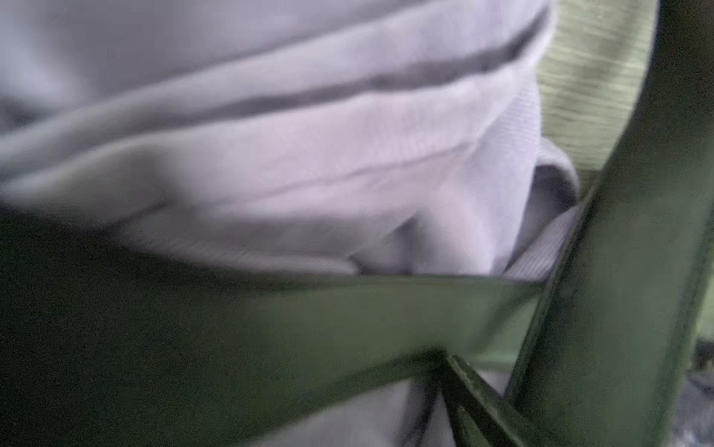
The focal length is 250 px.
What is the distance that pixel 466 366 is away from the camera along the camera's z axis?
0.086 meters

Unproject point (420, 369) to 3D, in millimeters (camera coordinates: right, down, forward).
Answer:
(30, 53, 99)

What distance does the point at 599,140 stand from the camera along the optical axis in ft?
0.408

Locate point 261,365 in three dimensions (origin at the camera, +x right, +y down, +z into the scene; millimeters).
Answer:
(-28, 44, 84)

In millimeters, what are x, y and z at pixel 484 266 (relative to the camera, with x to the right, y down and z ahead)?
(56, 16, 101)

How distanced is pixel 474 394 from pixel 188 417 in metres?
0.089

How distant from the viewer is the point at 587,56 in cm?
11.6

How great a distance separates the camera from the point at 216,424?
0.215 feet

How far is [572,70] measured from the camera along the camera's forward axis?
11.5 centimetres

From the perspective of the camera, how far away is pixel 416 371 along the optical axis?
0.324 ft

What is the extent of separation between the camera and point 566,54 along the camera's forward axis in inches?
4.45

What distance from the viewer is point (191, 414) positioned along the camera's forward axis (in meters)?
0.080

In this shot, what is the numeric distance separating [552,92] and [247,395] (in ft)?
0.564

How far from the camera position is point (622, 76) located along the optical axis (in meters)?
0.121
